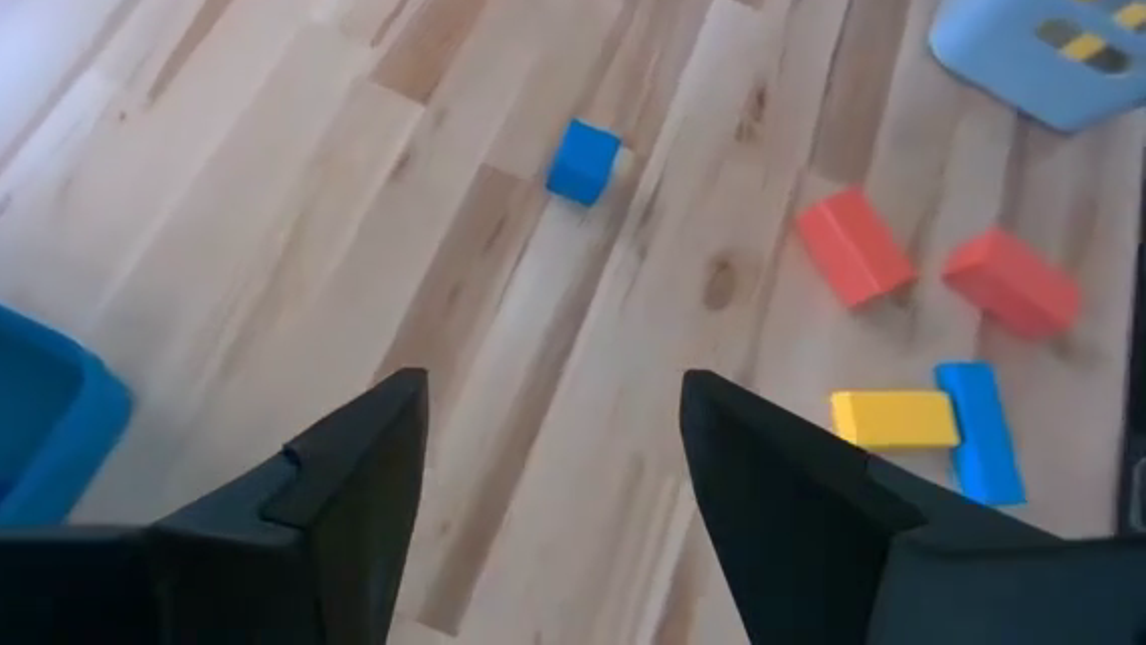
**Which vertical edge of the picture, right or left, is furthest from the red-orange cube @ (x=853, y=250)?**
Left

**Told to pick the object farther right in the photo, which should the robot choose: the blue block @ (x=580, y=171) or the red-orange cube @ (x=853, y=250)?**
The red-orange cube

